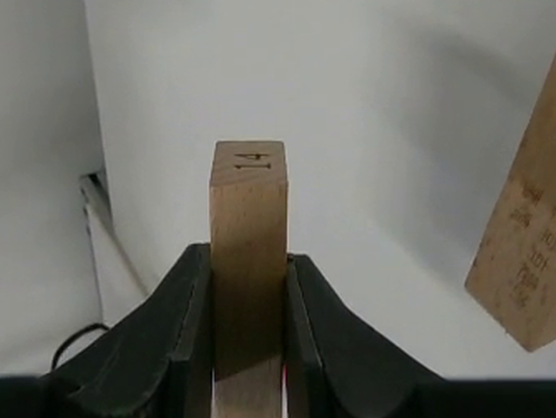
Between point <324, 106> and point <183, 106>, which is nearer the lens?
point <324, 106>

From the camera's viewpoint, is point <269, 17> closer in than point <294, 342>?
no

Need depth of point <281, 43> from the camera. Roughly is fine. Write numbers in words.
ten inches

